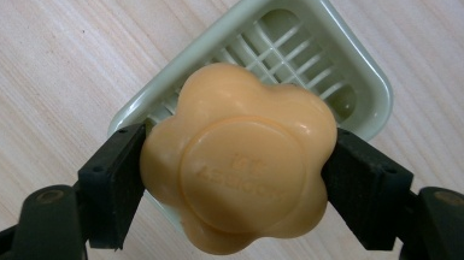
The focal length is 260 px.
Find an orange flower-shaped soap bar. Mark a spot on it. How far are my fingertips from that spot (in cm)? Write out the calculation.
Where the fingertips would meet: pixel (228, 140), depth ≈ 11.2 cm
Orange flower-shaped soap bar: pixel (235, 154), depth ≈ 7.3 cm
Ahead = object depth - fingertip depth = 7.3 - 11.2 = -3.9 cm
Right of the fingertips ≈ -0.1 cm
Down from the fingertips ≈ 0.2 cm
Total distance = √(ahead² + right² + down²) = √((-3.9)² + (-0.1)² + 0.2²) = 3.9 cm
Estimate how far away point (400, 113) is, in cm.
14.7
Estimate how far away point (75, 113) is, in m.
0.16
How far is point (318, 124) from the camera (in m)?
0.08
